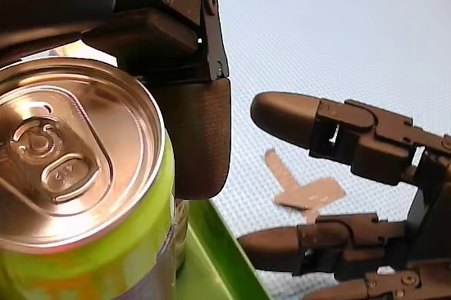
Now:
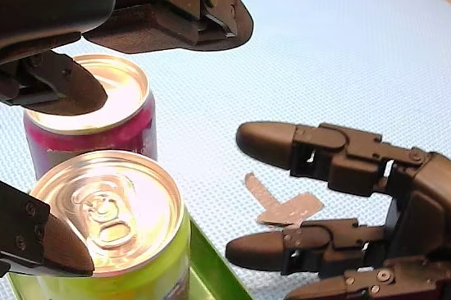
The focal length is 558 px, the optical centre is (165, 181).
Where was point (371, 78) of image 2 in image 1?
[404, 69]
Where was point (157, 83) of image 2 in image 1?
hidden
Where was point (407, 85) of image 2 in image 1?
[439, 81]
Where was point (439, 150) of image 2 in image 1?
out of view
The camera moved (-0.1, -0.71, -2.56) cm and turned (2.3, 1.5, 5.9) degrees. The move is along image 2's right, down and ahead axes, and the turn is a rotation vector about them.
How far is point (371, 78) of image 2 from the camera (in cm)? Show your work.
Same point in image 1: (404, 69)
Lens distortion: too large to triangulate
Depth ≈ 48.2 cm
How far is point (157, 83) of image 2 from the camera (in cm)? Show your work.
Same point in image 1: hidden, so can't triangulate
Depth ≈ 47.8 cm
